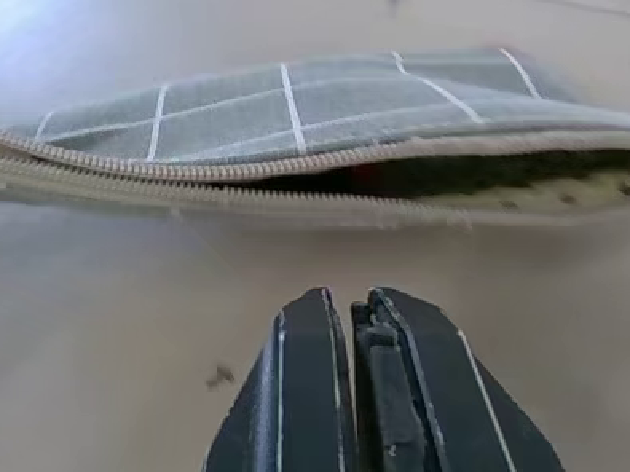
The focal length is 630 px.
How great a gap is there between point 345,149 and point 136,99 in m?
0.11

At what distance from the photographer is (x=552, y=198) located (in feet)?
0.50

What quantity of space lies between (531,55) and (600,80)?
0.03 metres

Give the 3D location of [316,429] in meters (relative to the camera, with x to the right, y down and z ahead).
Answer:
(0.000, 0.019, 0.062)

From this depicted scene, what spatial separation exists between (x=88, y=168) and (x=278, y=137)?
0.164ft

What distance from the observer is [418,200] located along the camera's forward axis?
15.3 cm

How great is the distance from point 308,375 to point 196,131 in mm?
142

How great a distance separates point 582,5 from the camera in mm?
273

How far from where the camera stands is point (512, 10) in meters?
0.28

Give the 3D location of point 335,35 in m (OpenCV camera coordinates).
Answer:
(0.010, -0.094, 0.300)

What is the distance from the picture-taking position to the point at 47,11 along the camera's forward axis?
0.39 meters

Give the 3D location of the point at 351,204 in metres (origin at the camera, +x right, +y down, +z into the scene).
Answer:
(0.008, -0.007, 0.148)

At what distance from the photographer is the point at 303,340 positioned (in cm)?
7.5

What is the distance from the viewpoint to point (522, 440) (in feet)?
0.21

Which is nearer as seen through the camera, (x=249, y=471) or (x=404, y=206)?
(x=249, y=471)

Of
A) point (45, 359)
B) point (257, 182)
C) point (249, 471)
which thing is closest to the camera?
point (249, 471)

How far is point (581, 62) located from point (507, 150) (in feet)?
0.41

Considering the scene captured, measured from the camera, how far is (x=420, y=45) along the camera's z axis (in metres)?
0.28

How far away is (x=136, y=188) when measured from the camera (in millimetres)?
150

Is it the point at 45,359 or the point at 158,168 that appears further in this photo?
the point at 45,359

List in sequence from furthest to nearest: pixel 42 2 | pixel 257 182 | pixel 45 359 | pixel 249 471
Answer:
pixel 42 2, pixel 45 359, pixel 257 182, pixel 249 471

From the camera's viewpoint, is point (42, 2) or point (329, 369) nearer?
point (329, 369)

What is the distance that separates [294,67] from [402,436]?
168 mm
